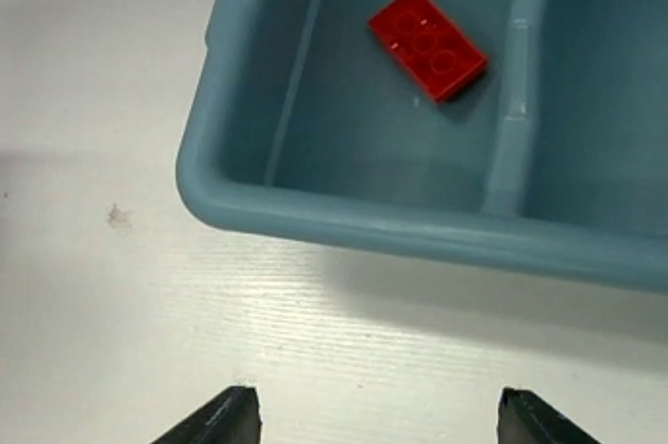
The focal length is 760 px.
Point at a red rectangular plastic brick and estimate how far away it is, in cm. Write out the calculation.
Location: (427, 45)
Edge pixels: (403, 69), (450, 23)
Size in the image = sqrt((450 - 403)**2 + (69 - 23)**2) = 66 px
Physical size ~ 3.3 cm
Depth = focal length * physical size / size in the image = 760 * 3.3 / 66 = 38.0 cm
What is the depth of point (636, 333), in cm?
34.3
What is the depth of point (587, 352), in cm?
34.7
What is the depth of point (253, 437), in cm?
15.0
